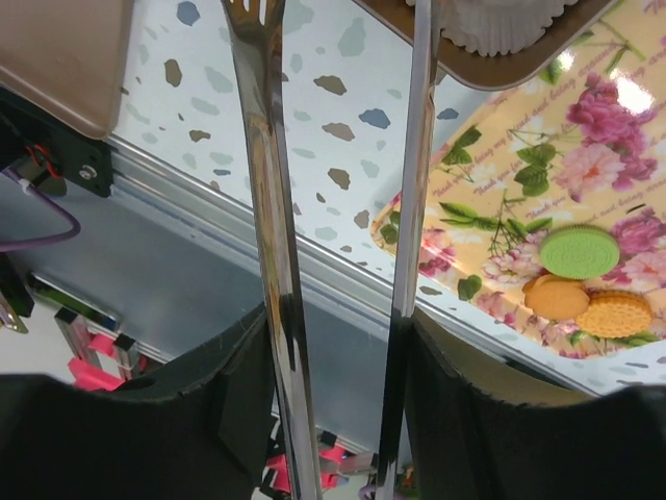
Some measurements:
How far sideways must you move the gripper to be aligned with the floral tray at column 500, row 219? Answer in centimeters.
10.3 centimeters to the right

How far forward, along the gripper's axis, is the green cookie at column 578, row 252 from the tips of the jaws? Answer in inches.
3.2 inches

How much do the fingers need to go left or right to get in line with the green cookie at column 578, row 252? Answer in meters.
0.148 meters to the right

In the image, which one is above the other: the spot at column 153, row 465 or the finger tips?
the finger tips

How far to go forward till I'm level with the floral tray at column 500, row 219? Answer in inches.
4.1 inches

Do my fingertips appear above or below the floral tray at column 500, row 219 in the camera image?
below

